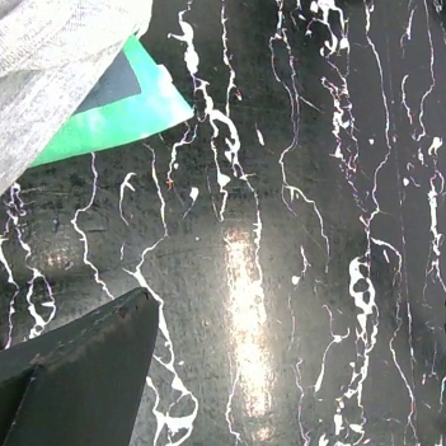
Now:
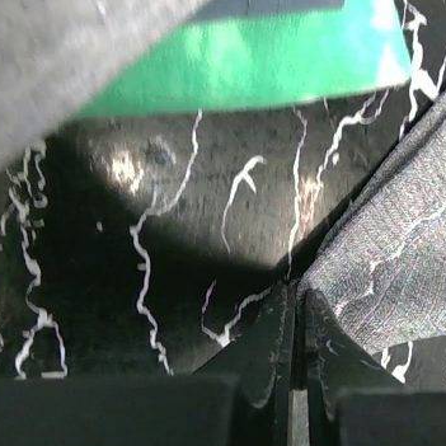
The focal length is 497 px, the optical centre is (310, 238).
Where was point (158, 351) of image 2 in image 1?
[101, 284]
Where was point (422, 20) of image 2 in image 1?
[206, 83]
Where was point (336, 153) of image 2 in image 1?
[175, 162]
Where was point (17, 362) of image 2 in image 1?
[27, 297]
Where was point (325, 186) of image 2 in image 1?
[174, 181]
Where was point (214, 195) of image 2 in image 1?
[111, 196]
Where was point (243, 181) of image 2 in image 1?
[126, 186]
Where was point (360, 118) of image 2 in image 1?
[184, 142]
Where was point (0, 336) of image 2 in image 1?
[17, 284]
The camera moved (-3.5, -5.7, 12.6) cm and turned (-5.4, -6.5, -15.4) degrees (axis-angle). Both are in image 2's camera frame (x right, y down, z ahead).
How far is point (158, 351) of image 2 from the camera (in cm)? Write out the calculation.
Same point in image 1: (101, 284)
Lens distortion: small
With the camera's turn undone = (101, 284) rotated by (5.4, 6.5, 15.4) degrees = (166, 189)
Parallax in y = 189 - 351 = -162 px
Pixels from centre = 189 - 238 = -49 px
Depth = (focal length * move down - pixels from centre * move ahead) / parallax = (497 * (-5.7) - (-49) * 12.6) / (-162) = (-2832.9 - (-617.4)) / (-162) = -2215.5 / (-162) = 13.7 cm
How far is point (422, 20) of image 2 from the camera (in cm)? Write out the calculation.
Same point in image 1: (206, 83)
Lens distortion: small
With the camera's turn undone = (206, 83) rotated by (5.4, 6.5, 15.4) degrees = (312, 17)
Parallax in x = 312 - 422 = -110 px
Pixels from centre = 312 - 310 = 2 px
Depth = (focal length * move right - pixels from centre * move ahead) / parallax = (497 * (-3.5) - 2 * 12.6) / (-110) = (-1739.5 - 25.2) / (-110) = -1764.7 / (-110) = 16.0 cm
